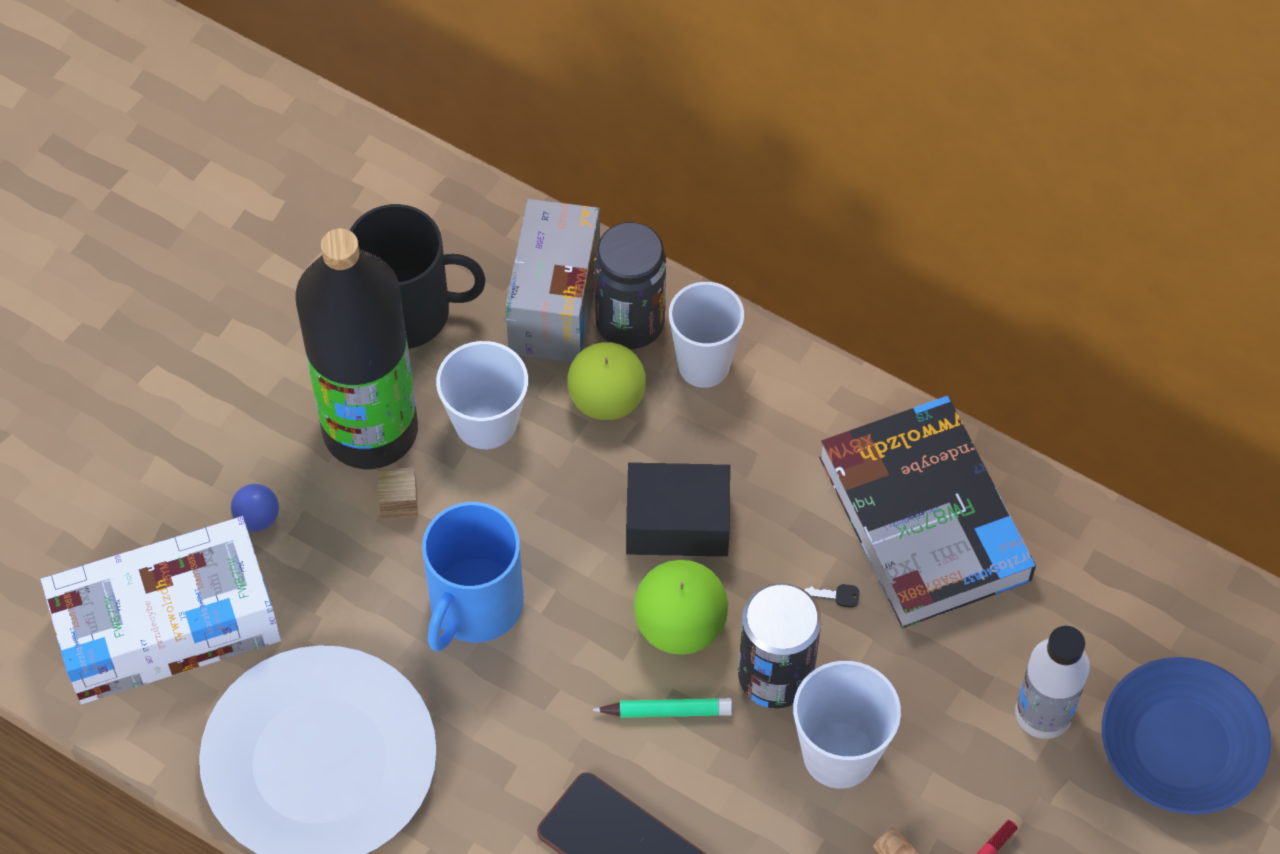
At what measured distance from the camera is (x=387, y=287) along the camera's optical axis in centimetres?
235.7

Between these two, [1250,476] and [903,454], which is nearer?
[903,454]

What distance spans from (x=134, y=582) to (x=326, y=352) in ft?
0.861

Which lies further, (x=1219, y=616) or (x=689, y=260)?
(x=689, y=260)

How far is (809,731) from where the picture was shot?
2418mm

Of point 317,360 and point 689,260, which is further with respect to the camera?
point 689,260

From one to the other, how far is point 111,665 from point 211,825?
16.0 cm

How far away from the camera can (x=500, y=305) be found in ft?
8.662

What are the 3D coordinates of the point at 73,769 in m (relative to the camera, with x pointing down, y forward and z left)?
(0.409, 3.375, 0.677)

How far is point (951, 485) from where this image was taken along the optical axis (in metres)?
2.514

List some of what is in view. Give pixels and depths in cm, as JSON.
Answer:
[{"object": "cup", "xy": [483, 392], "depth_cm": 258.6}, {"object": "bottle", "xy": [1053, 684], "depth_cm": 234.0}]

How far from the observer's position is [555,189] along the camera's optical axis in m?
3.026

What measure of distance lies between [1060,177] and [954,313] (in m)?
0.306

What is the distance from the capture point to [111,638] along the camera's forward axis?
2397 millimetres

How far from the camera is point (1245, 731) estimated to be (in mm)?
2423

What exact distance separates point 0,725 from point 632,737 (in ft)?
4.061

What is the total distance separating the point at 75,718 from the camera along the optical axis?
2439 millimetres

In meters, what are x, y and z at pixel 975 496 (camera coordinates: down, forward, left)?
(0.062, 2.509, -0.298)
